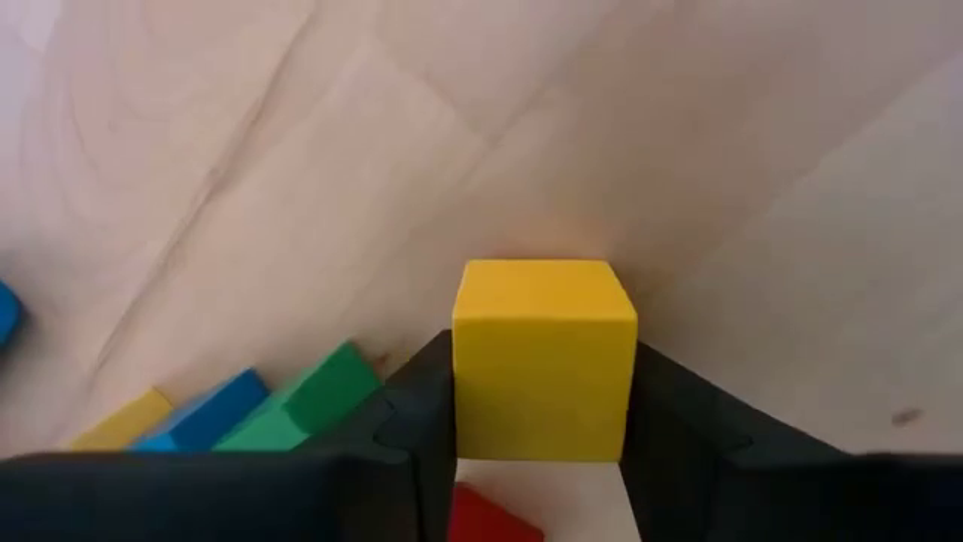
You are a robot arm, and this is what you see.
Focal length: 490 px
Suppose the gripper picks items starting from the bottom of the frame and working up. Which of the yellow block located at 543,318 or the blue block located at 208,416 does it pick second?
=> the yellow block
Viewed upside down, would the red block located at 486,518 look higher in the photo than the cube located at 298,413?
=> yes
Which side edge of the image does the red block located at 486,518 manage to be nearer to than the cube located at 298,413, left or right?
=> right
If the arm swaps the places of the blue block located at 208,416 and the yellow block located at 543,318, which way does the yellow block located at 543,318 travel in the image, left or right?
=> left
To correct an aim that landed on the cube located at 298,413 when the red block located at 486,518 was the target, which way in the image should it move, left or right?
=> right
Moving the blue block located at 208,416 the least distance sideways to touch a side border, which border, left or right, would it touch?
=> left
